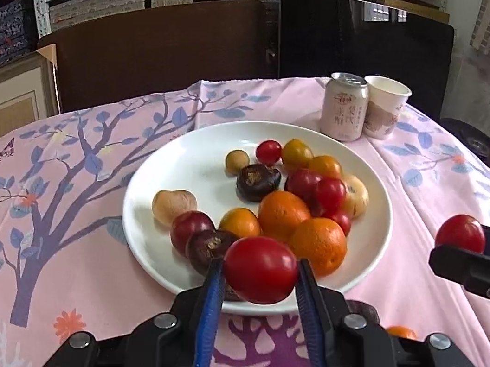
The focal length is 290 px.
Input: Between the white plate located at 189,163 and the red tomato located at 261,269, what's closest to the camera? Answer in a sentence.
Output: When the white plate located at 189,163 and the red tomato located at 261,269 are compared by distance to the camera, the closer is the red tomato.
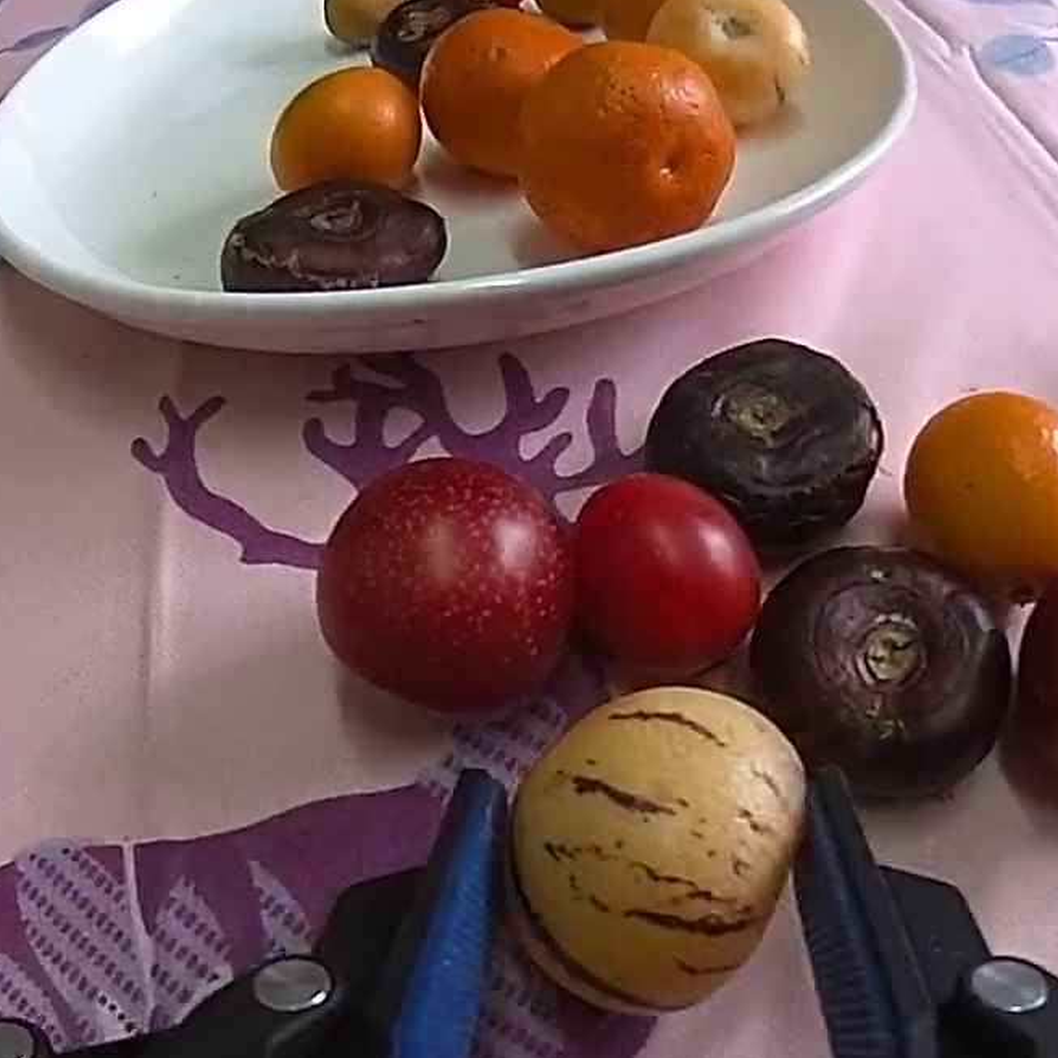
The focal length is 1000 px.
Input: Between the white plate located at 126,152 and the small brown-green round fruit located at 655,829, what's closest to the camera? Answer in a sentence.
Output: When the white plate located at 126,152 and the small brown-green round fruit located at 655,829 are compared by distance to the camera, the closer is the small brown-green round fruit.
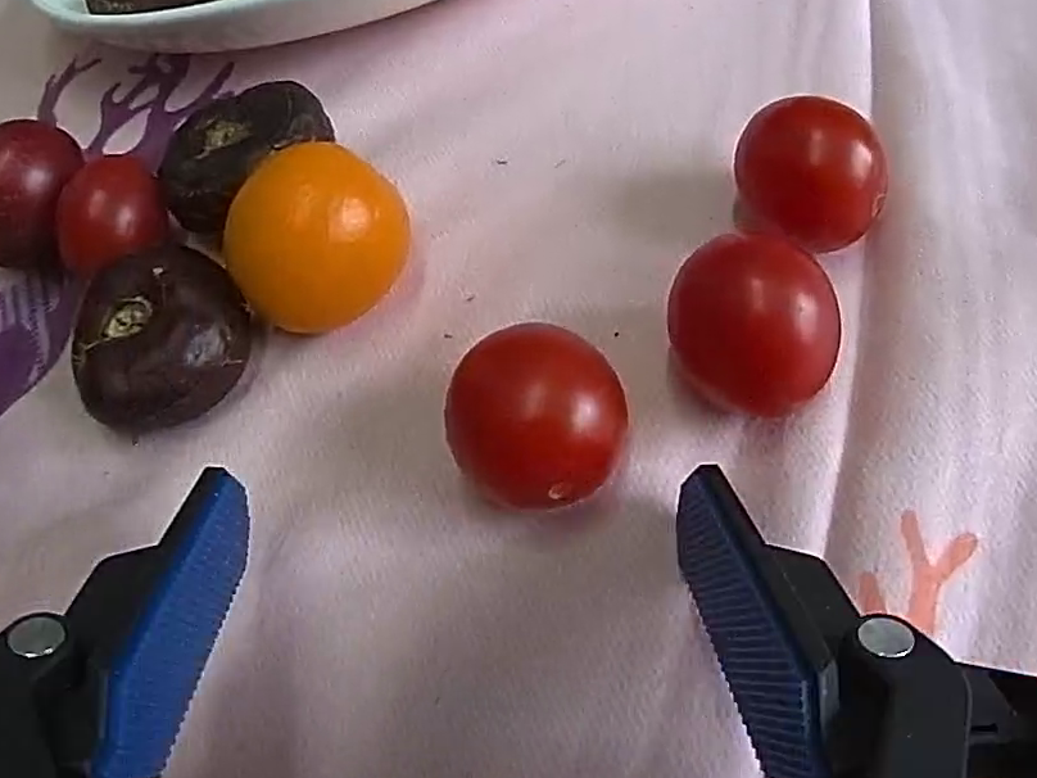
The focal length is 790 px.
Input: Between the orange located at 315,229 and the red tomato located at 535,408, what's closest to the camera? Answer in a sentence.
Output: When the orange located at 315,229 and the red tomato located at 535,408 are compared by distance to the camera, the closer is the red tomato.
